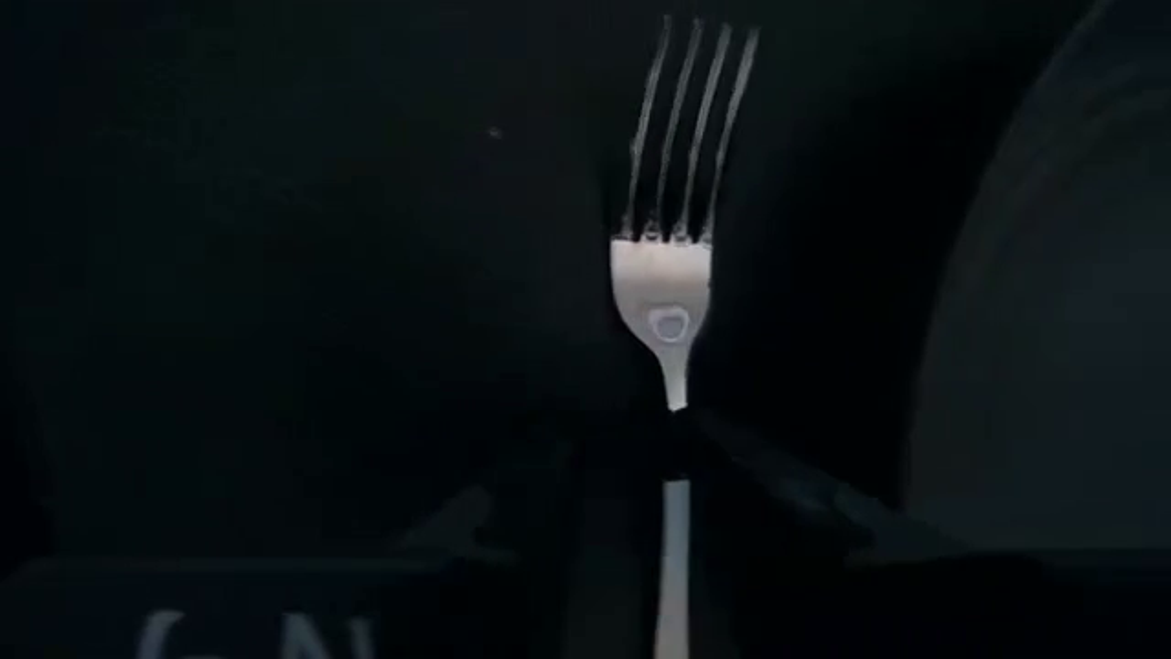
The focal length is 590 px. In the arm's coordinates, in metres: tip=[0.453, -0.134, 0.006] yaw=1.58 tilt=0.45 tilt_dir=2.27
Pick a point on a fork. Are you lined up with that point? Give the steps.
Fork: pixel (676, 291)
Going straight down, the gripper lands at: (635, 433)
Offset right in the image ≈ 0.007 m
Offset up in the image ≈ 0.027 m
Image right, in the arm's axes = (cos(yaw), sin(yaw)) = (cos(1.58), sin(1.58)) = (-0.009, 1.000)
Image up, in the arm's axes = (-sin(yaw), cos(yaw)) = (-1.000, -0.009)
Move = offset right × image right + offset up × image up = 0.007 × (-0.009, 1.000) + 0.027 × (-1.000, -0.009) = (-0.027, 0.007) m
Goal = tip + move = (0.453, -0.134) + (-0.027, 0.007) = (0.426, -0.127) m
Distance to move = √((-0.027)² + 0.007²) = 0.028 m
Lined up (within 0.02 m)? 0.028 ≥ 0.02, so no
